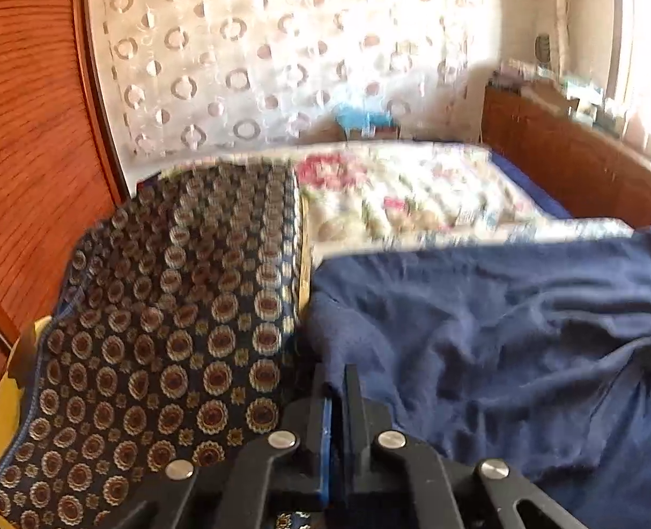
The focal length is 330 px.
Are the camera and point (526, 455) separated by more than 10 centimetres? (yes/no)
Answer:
Yes
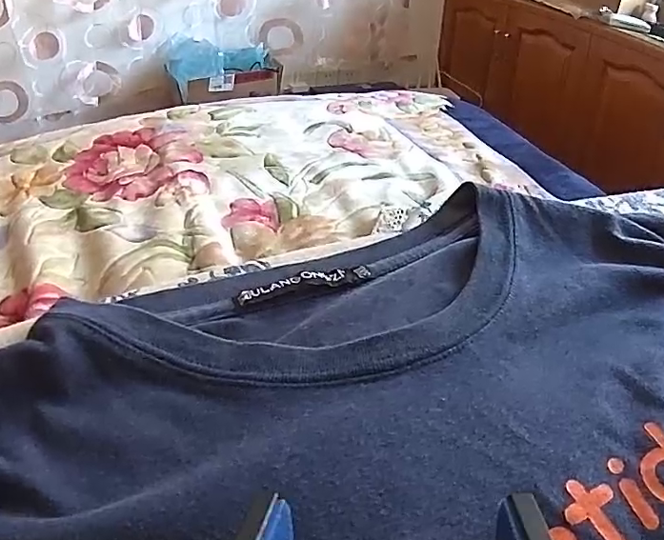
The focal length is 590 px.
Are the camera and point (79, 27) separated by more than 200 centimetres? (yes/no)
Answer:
No
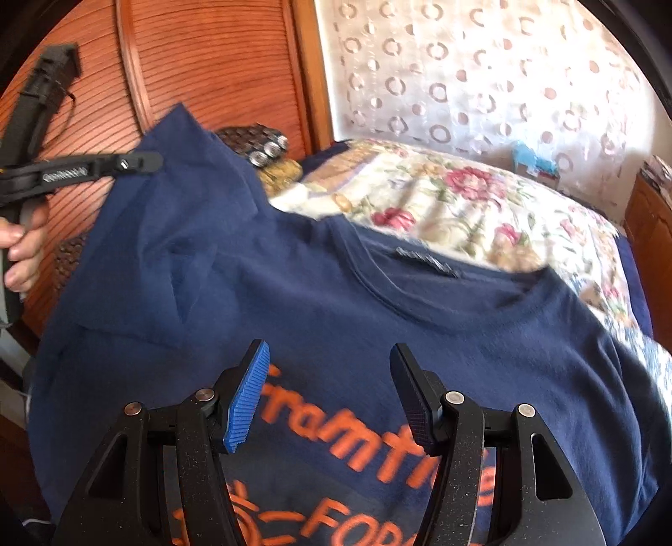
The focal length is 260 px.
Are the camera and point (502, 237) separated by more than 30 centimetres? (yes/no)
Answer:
Yes
